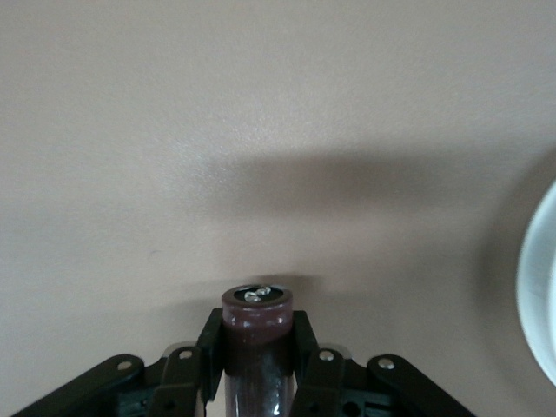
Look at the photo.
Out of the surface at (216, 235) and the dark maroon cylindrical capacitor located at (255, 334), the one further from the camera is the surface at (216, 235).
